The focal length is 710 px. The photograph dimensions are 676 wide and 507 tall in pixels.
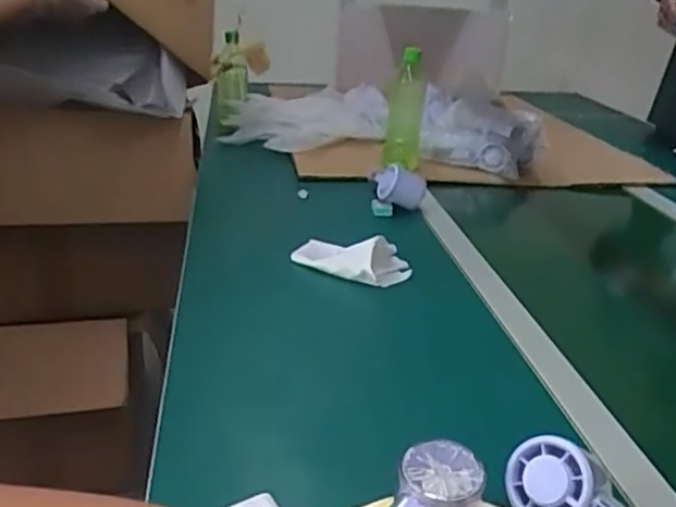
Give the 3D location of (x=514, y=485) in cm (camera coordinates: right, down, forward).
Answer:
(11.8, 15.5, 47.3)

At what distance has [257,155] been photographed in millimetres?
1439

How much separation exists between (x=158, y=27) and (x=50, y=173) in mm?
442

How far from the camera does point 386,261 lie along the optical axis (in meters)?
0.89

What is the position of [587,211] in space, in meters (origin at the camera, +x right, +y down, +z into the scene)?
(0.497, -0.084, 1.413)

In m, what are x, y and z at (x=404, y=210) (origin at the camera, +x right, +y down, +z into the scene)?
(0.103, -0.067, 1.106)

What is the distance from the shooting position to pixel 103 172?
4.174 ft

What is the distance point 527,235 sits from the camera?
151.6 cm

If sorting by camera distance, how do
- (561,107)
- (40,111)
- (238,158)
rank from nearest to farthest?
(40,111) → (238,158) → (561,107)

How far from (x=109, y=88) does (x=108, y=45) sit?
0.09m

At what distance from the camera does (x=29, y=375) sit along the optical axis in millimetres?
1346

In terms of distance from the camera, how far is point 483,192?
1.37m

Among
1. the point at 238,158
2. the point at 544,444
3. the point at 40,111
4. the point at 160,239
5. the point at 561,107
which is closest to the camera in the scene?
the point at 544,444

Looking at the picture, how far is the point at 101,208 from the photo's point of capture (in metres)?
1.29

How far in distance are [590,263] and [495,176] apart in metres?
0.42

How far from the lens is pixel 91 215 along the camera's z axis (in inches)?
49.73

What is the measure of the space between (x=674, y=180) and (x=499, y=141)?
1.190ft

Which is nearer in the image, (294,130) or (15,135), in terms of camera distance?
(15,135)

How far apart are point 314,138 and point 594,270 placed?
73.2 cm

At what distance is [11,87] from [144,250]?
0.37 m

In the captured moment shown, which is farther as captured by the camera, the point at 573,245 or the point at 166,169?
the point at 573,245

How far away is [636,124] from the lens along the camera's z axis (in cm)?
182.0
